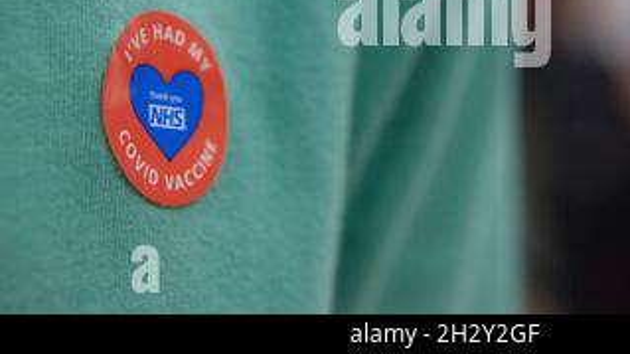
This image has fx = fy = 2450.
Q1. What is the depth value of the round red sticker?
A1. 486 millimeters.

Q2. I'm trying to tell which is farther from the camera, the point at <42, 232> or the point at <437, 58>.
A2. The point at <437, 58>.

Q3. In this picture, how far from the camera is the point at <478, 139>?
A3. 616 millimeters.

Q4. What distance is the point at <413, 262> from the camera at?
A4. 603 millimeters.

